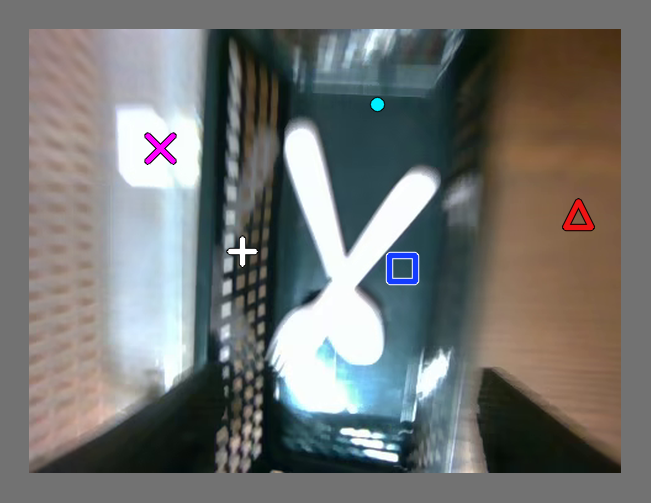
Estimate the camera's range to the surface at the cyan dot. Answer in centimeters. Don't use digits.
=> twenty-five centimetres
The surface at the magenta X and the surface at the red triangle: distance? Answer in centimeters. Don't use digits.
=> twenty-eight centimetres
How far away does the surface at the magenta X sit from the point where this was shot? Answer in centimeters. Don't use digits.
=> twenty-eight centimetres
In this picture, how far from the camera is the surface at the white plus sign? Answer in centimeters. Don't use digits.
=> twenty-three centimetres
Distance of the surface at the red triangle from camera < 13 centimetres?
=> no
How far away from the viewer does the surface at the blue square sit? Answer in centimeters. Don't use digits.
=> twenty-six centimetres
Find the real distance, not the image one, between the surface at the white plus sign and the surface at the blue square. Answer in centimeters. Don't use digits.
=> ten centimetres
